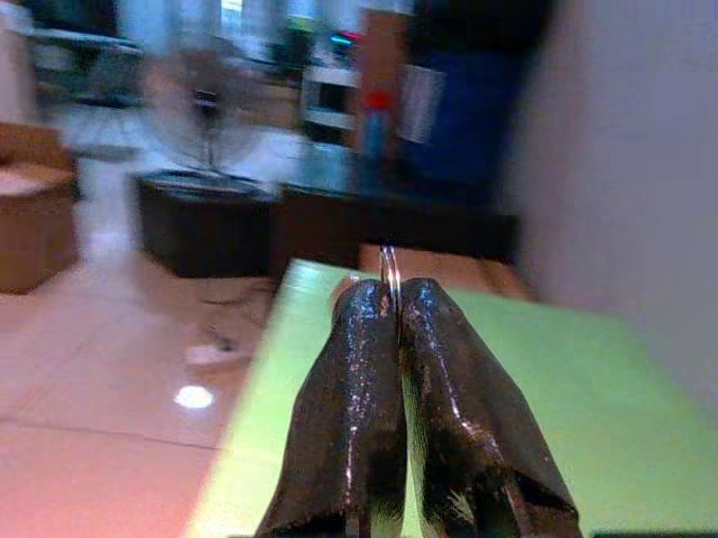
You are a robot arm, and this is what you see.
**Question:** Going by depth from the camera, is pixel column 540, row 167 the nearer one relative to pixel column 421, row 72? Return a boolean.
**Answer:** true

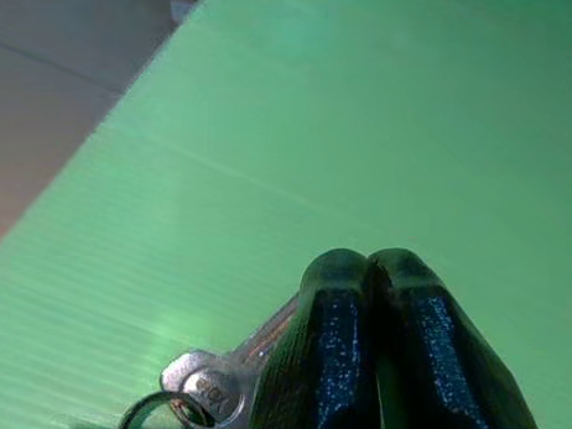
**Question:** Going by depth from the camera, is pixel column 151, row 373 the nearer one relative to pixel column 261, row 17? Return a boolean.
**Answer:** true

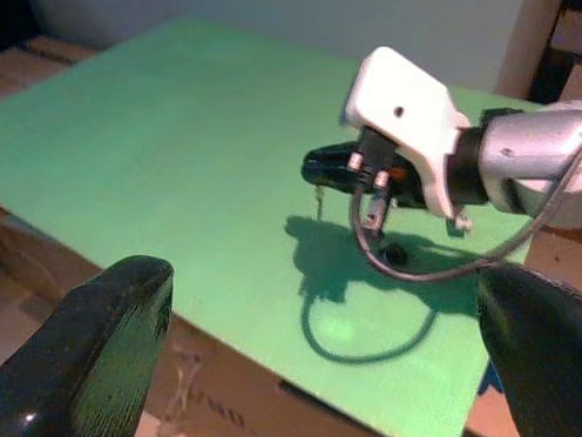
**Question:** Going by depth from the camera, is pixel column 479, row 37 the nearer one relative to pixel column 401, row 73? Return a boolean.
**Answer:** false

